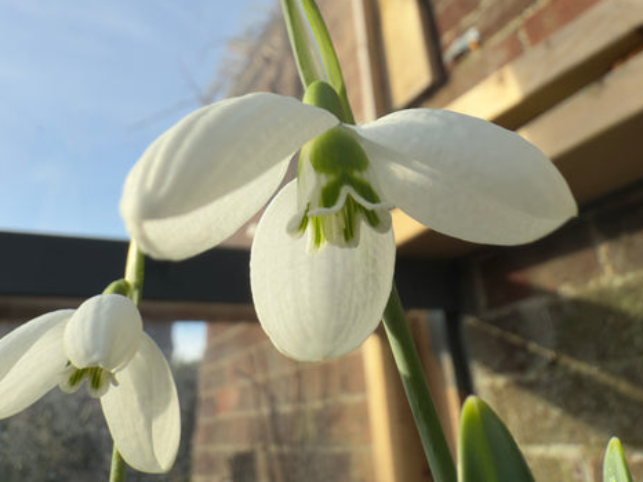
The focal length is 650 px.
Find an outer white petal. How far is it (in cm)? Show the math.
Pixel: (468, 176)
Opposite edges: (355, 129), (573, 214)
Apparent size = sqrt((573 - 355)^2 + (214 - 129)^2) = 234 px
True size ≈ 2.4 cm
Distance from the camera = focal length * true size / apparent size = 650 * 2.4 / 234 = 6.7 cm
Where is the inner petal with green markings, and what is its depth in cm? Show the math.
Pixel: (337, 191)
Opposite edges: (334, 127), (340, 246)
Apparent size = sqrt((340 - 334)^2 + (246 - 127)^2) = 119 px
True size ≈ 1.4 cm
Distance from the camera = focal length * true size / apparent size = 650 * 1.4 / 119 = 7.6 cm
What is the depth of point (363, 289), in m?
0.08
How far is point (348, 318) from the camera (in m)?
0.08
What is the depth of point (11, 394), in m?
0.10
